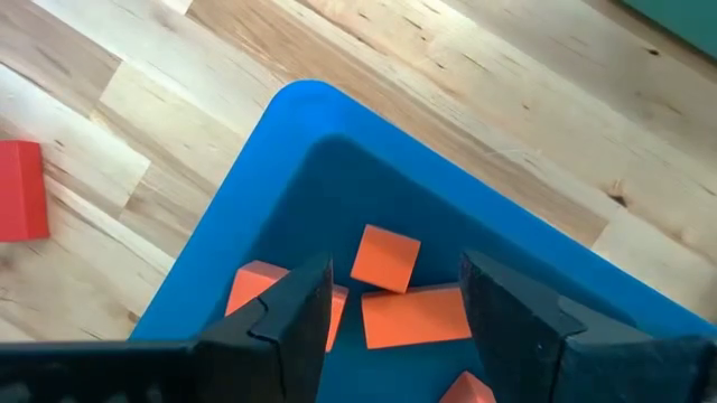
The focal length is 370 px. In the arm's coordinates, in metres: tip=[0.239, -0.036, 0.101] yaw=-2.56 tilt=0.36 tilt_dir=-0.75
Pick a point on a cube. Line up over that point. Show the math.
Cube: pixel (387, 255)
Where the gripper would land: (399, 236)
Error right in the image ≈ -0.007 m
Error up in the image ≈ -0.010 m
Image right, in the arm's axes = (cos(yaw), sin(yaw)) = (cos(-2.56), sin(-2.56)) = (-0.836, -0.549)
Image up, in the arm's axes = (-sin(yaw), cos(yaw)) = (0.549, -0.836)
Move = error right · image right + error up · image up = -0.007 · (-0.836, -0.549) + (-0.010) · (0.549, -0.836) = (0.000, 0.012) m
New position = tip + move = (0.239, -0.036) + (0.000, 0.012) = (0.239, -0.024) m
Length of the move = √(0.000² + 0.012²) = 0.012 m
Already lined up (within 0.02 m)? 0.012 < 0.02, so yes
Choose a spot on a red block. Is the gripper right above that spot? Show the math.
Red block: pixel (24, 203)
Where the gripper would land: (399, 236)
Error right in the image ≈ -0.226 m
Error up in the image ≈ 0.015 m
Image right, in the arm's axes = (cos(yaw), sin(yaw)) = (cos(-2.56), sin(-2.56)) = (-0.836, -0.549)
Image up, in the arm's axes = (-sin(yaw), cos(yaw)) = (0.549, -0.836)
Move = error right · image right + error up · image up = -0.226 · (-0.836, -0.549) + 0.015 · (0.549, -0.836) = (0.197, 0.112) m
New position = tip + move = (0.239, -0.036) + (0.197, 0.112) = (0.436, 0.076) m
Length of the move = √(0.197² + 0.112²) = 0.227 m
Lined up (within 0.02 m)? 0.227 ≥ 0.02, so no
